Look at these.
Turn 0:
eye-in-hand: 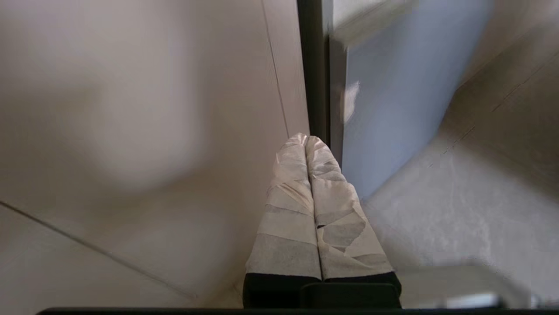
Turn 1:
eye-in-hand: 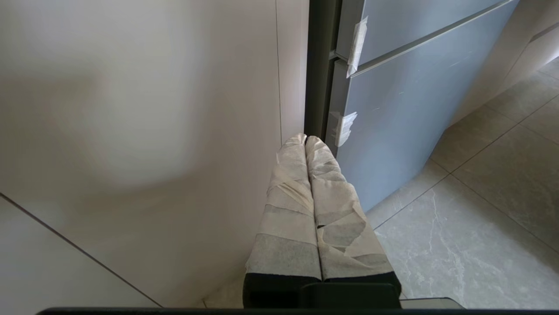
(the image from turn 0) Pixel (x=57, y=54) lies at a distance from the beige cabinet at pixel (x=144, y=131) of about 6.0 in.
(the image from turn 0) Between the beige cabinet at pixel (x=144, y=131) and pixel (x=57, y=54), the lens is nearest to pixel (x=57, y=54).
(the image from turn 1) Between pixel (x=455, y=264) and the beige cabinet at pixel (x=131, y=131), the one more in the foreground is the beige cabinet at pixel (x=131, y=131).
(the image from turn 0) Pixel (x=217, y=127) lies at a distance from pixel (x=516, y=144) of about 54.3 in.
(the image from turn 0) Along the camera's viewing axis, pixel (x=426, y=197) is 46.5 in out.
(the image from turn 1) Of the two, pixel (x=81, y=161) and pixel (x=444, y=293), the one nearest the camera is pixel (x=81, y=161).
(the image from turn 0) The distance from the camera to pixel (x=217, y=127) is 21.5 in.
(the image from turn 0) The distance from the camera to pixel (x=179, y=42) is 15.9 in.
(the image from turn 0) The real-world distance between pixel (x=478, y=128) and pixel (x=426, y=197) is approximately 18.1 in.
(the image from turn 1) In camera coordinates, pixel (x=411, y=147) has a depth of 39.8 in.
